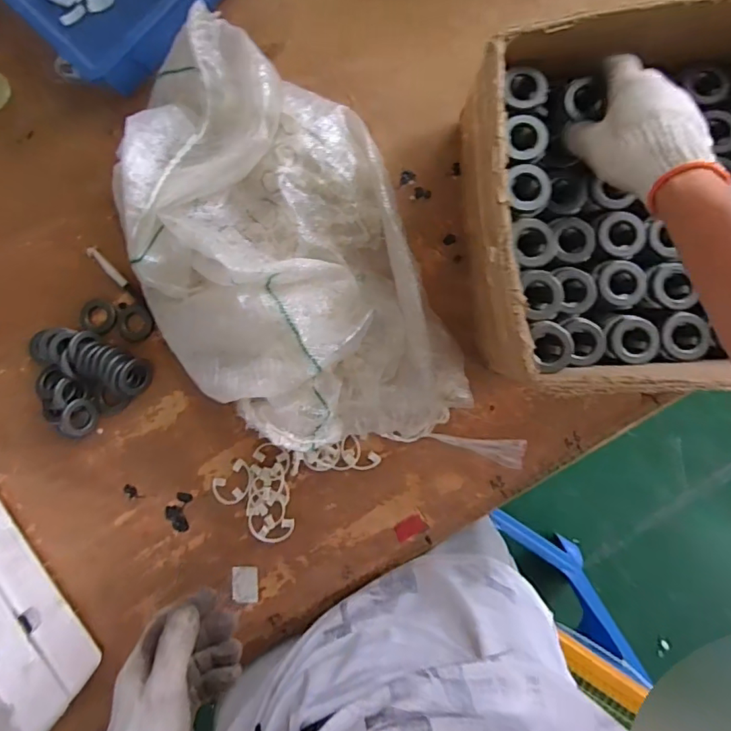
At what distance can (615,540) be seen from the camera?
1.37 metres

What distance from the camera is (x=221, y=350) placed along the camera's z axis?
1.697 ft

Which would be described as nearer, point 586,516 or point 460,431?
point 460,431

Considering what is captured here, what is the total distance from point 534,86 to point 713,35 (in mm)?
154

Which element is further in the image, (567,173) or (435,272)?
(435,272)

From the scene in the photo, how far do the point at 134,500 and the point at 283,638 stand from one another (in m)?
0.24

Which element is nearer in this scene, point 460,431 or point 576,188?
point 576,188

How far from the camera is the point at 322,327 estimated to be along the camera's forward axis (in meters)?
0.50

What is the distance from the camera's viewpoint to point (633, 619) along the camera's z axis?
4.867ft

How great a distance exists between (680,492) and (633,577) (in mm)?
367

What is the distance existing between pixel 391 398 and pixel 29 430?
47.5 cm

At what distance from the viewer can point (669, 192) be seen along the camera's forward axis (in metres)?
0.35

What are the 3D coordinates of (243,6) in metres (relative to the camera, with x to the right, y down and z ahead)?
(-0.154, -0.451, 0.537)

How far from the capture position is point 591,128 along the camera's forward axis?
39.2 centimetres

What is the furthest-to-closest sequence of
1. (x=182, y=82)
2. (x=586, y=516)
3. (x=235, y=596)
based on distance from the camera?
(x=586, y=516) > (x=235, y=596) > (x=182, y=82)

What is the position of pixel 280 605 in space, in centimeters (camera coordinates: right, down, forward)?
(-10.4, 27.5, 61.5)

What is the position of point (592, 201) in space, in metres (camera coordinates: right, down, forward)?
(0.222, -0.165, 0.477)

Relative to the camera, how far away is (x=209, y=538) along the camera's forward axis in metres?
0.61

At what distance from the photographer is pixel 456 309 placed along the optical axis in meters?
0.59

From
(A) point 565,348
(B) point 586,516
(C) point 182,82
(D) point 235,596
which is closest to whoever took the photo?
(A) point 565,348

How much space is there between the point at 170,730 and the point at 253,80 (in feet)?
1.90

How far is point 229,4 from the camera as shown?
0.54 metres

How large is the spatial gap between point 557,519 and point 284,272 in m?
1.13
